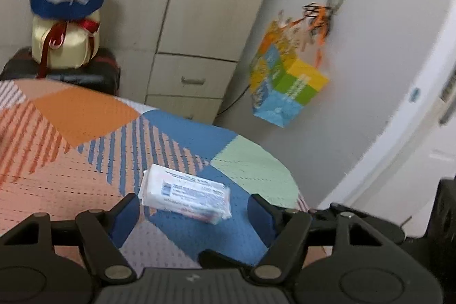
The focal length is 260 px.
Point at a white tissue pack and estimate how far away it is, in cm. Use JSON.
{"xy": [185, 196], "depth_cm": 23.5}
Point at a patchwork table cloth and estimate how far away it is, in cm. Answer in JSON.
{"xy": [79, 147], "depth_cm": 27.1}
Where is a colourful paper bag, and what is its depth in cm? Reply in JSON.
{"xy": [288, 85], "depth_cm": 57.5}
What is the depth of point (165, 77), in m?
0.96
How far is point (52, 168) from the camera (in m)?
0.24
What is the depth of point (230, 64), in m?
1.00
